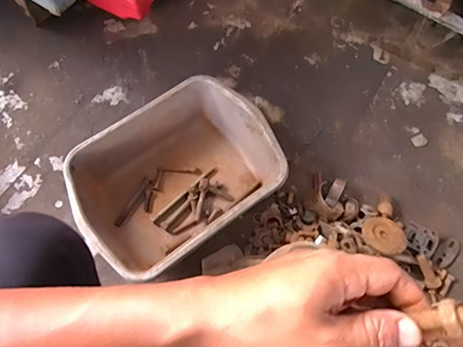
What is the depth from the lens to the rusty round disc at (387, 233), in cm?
65.3
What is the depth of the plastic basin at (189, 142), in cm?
70.7
